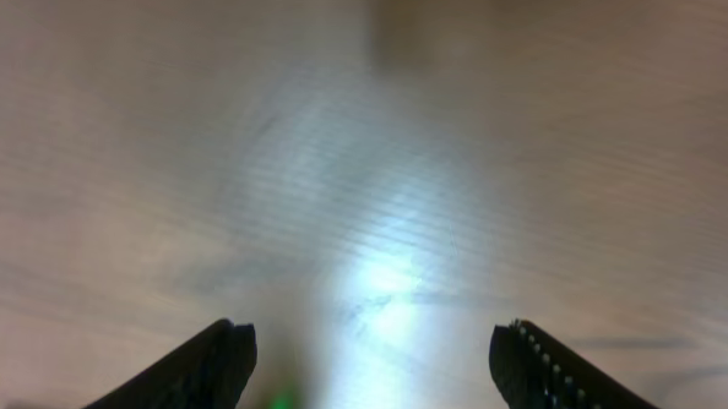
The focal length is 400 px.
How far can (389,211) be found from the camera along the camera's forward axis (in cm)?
20.7

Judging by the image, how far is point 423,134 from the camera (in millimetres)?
189

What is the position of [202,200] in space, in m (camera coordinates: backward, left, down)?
(-0.212, 0.085, -0.002)

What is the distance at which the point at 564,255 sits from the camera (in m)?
0.211

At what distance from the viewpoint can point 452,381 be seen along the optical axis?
0.254 metres

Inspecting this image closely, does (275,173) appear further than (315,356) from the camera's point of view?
No

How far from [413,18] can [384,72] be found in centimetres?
2.5

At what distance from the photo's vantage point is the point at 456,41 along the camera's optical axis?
17.1cm

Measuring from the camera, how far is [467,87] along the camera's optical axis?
178 millimetres

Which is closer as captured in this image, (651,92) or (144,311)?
(651,92)

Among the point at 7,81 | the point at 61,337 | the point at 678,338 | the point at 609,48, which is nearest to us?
the point at 609,48

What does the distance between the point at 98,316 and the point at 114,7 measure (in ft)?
0.600

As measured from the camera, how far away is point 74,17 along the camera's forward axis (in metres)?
0.178

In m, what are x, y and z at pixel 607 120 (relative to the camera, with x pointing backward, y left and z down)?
(-0.180, -0.113, -0.039)

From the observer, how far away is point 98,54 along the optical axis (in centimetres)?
18.4

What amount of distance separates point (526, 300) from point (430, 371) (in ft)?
0.252

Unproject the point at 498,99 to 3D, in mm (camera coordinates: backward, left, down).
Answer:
(-180, -61, -48)

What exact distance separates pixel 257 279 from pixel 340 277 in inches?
1.88

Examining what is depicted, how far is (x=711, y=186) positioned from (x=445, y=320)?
0.498ft

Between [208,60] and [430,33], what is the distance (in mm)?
100

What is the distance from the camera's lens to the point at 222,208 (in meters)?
0.213

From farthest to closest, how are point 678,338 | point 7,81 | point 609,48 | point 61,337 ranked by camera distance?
point 61,337
point 678,338
point 7,81
point 609,48

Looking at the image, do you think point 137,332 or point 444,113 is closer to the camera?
point 444,113
